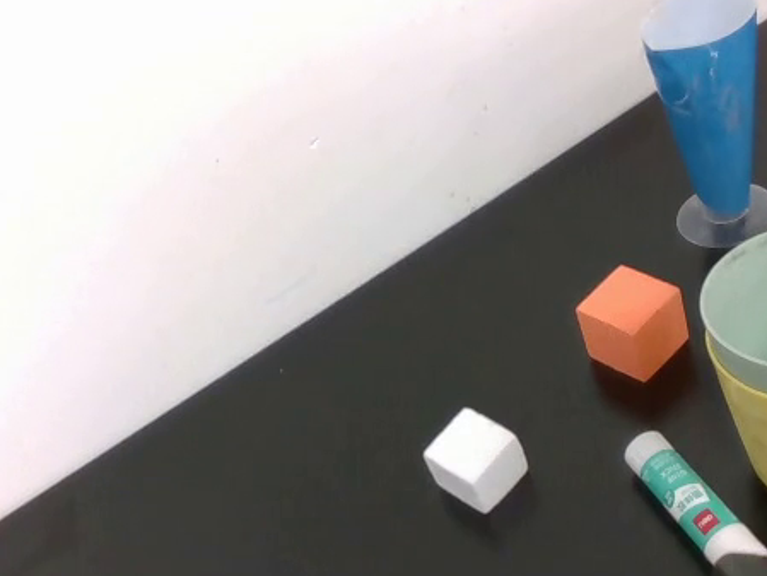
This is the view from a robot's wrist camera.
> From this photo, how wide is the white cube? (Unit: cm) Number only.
4.2
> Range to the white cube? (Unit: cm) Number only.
48.7
